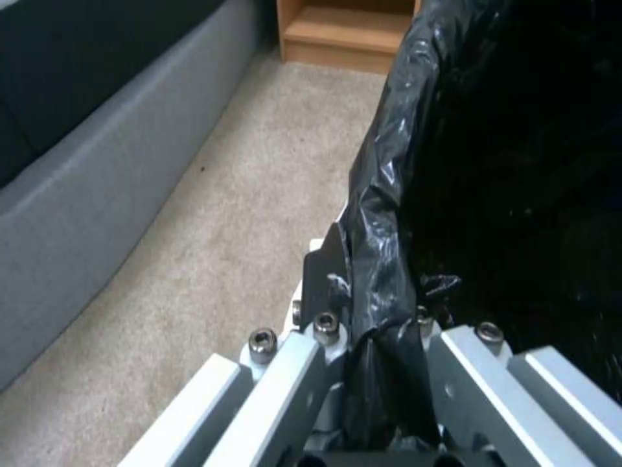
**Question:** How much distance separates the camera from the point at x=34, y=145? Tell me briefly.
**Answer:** About 41.4 cm from the camera.

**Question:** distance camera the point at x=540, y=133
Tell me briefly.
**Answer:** Somewhere near 17.2 cm.

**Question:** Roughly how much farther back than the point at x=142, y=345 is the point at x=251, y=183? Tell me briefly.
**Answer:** Close to 19.5 cm.

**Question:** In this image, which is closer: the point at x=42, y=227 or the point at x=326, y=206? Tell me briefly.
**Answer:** It looks like the point at x=42, y=227 is nearer.

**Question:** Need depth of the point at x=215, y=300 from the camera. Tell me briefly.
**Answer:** I'd say 49.9 cm.

